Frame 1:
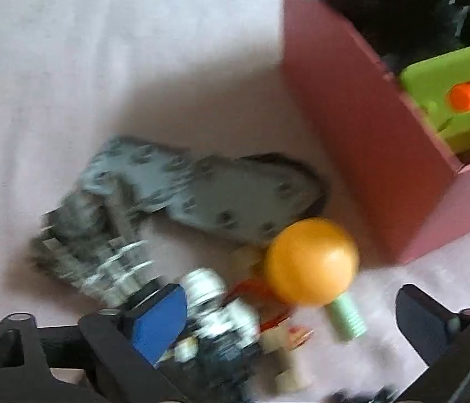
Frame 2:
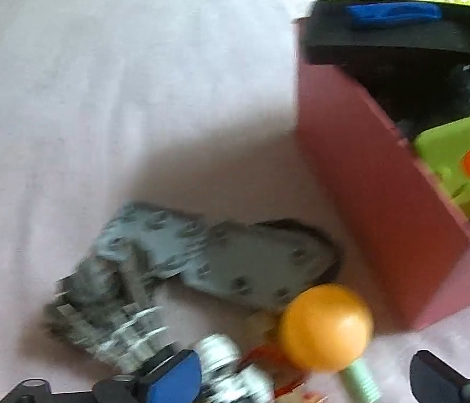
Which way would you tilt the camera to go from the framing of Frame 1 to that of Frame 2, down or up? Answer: up
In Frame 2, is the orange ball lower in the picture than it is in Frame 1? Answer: yes
